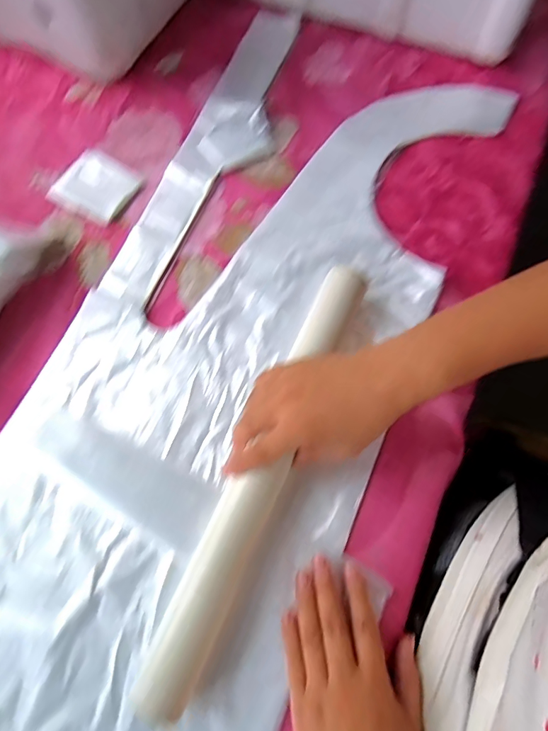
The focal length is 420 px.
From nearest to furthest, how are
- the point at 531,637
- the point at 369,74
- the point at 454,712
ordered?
the point at 531,637, the point at 454,712, the point at 369,74

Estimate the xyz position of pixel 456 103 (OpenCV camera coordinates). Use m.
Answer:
(0.201, -0.289, 0.464)

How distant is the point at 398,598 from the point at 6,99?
679 millimetres

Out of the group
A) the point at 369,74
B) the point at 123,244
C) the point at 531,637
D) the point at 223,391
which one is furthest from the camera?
the point at 369,74

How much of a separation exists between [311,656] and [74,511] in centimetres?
21.4

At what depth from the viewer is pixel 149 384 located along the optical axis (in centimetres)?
38.3

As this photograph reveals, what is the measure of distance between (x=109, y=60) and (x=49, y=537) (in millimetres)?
519

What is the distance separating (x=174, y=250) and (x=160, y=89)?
0.22 meters

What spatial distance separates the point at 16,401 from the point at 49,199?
225mm

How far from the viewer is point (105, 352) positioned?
0.39m

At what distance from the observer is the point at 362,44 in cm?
50.2

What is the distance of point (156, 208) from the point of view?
44.1 cm

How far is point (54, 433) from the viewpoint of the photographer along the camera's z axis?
358 millimetres

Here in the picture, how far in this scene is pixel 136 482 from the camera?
347 millimetres

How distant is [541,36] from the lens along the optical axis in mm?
508

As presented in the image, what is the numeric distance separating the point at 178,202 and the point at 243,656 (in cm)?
41.5

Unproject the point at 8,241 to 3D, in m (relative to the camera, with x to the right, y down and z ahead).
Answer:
(-0.243, -0.114, 0.386)

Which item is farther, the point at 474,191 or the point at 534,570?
the point at 474,191

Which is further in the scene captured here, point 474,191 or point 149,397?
point 474,191

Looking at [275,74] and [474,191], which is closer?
[474,191]

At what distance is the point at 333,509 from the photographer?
1.108 feet

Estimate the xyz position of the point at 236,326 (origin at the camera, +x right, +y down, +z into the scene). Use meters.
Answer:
(-0.036, -0.037, 0.396)

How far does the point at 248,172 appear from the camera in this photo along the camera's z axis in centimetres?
45.7
